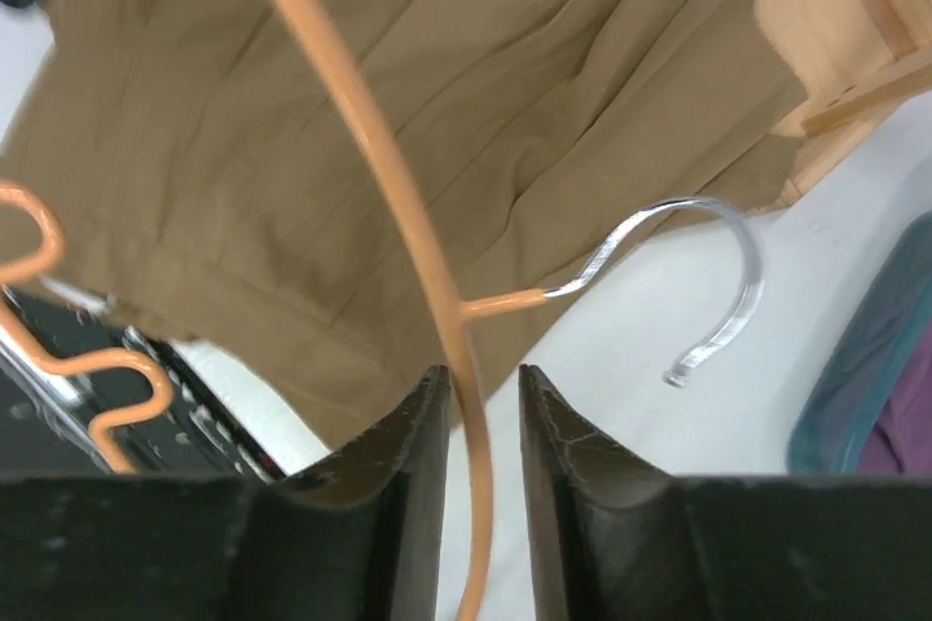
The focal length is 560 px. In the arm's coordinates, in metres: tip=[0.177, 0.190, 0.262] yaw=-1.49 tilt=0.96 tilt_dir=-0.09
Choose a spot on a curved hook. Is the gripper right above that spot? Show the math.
Curved hook: pixel (737, 316)
Where the gripper would land: (403, 354)
Error right in the image ~ 0.273 m
Error up in the image ~ 0.029 m
Image right, in the arm's axes = (cos(yaw), sin(yaw)) = (cos(-1.49), sin(-1.49)) = (0.081, -0.997)
Image up, in the arm's axes = (-sin(yaw), cos(yaw)) = (0.997, 0.081)
Move = error right * image right + error up * image up = 0.273 * (0.081, -0.997) + 0.029 * (0.997, 0.081) = (0.051, -0.270) m
Goal = tip + move = (0.177, 0.190) + (0.051, -0.270) = (0.228, -0.080) m
Length of the move = sqrt(0.051**2 + (-0.270)**2) = 0.275 m
Lined up (within 0.02 m)? 0.275 >= 0.02, so no
